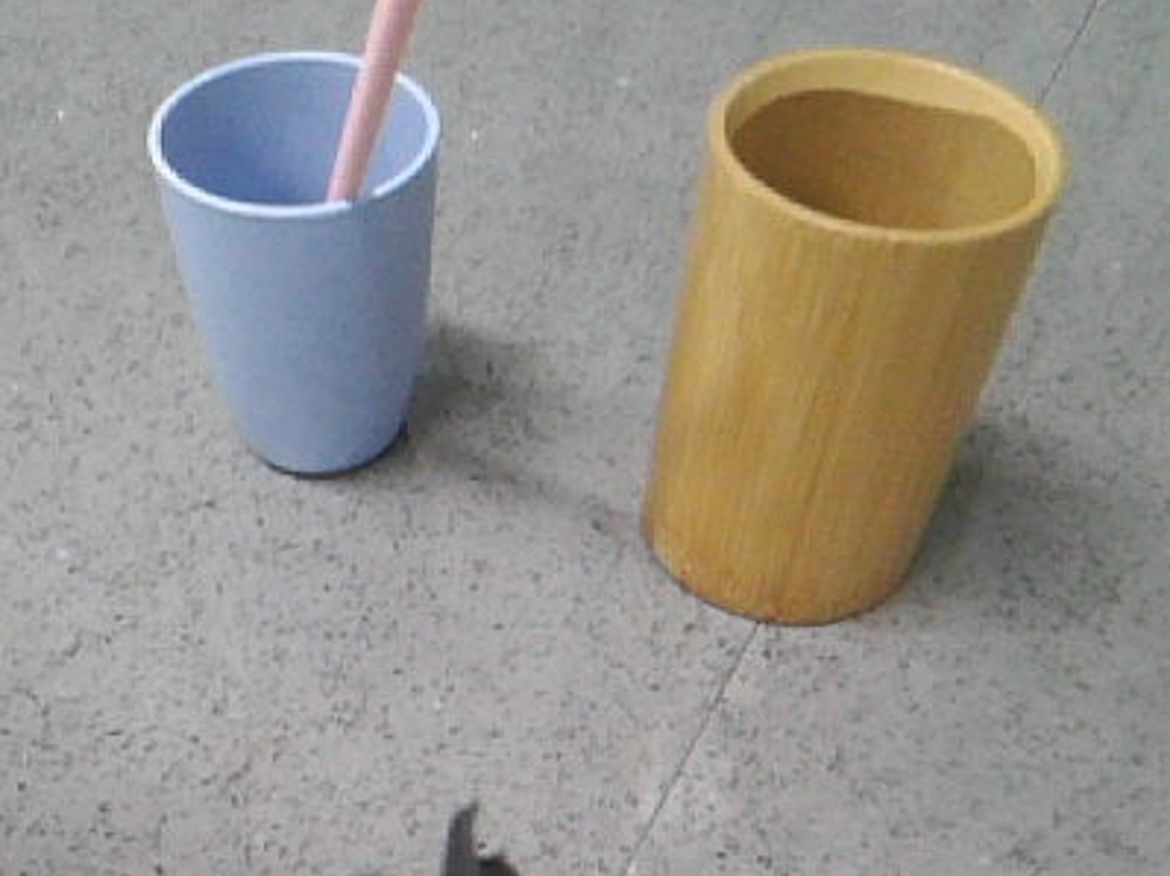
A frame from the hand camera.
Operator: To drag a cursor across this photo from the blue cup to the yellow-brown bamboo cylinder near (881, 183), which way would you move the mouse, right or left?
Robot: Right.
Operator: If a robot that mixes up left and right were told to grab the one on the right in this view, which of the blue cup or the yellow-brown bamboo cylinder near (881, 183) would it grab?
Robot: The blue cup.
